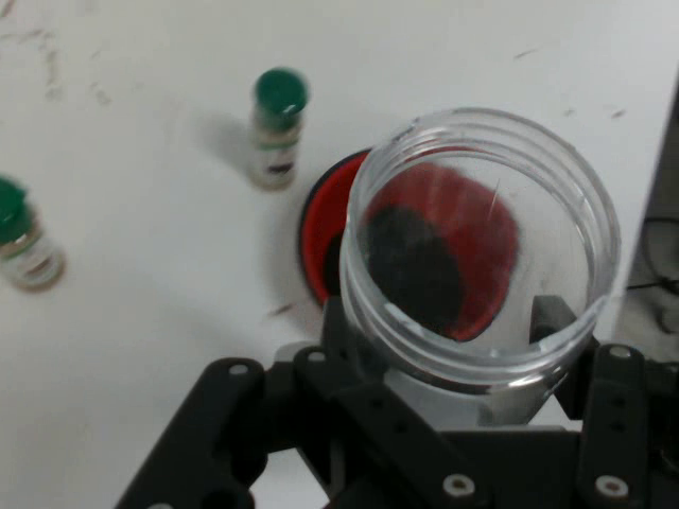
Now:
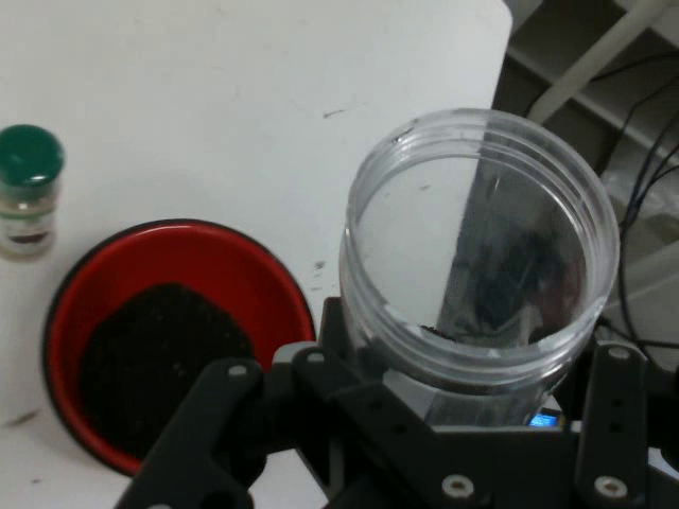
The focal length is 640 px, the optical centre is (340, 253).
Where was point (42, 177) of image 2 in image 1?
[294, 106]
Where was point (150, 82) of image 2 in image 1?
[361, 43]
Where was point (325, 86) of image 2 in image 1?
[516, 30]
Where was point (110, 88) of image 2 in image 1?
[330, 52]
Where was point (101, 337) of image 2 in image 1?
[337, 244]
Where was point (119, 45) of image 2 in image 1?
[335, 16]
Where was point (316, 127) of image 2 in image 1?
[509, 68]
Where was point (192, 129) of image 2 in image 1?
[398, 80]
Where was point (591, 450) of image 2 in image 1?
on the gripper
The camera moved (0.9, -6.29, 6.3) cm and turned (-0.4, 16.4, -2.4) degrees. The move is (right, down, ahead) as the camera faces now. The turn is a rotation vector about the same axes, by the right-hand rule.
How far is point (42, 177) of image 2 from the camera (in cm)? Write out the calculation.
Same point in image 1: (294, 106)
Lens distortion: small
With the camera's turn undone = (294, 106) rotated by (0.4, -16.4, 2.4) degrees = (107, 86)
Shift in y = 86 - 177 = -91 px
Pixels from centre = 86 - 253 = -167 px
Depth = (focal length · move down - pixels from centre · move ahead) / shift = (640 · (-6.29) - (-167) · 6.3) / (-91) = (-4025.6 - (-1052.1)) / (-91) = -2973.5 / (-91) = 32.7 cm
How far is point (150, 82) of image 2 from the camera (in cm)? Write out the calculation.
Same point in image 1: (361, 43)
Lens distortion: small
With the camera's turn undone = (361, 43) rotated by (0.4, -16.4, 2.4) degrees = (183, 29)
Shift in y = 29 - 82 = -53 px
Pixels from centre = 29 - 253 = -224 px
Depth = (focal length · move down - pixels from centre · move ahead) / shift = (640 · (-6.29) - (-224) · 6.3) / (-53) = (-4025.6 - (-1411.2)) / (-53) = -2614.4 / (-53) = 49.3 cm
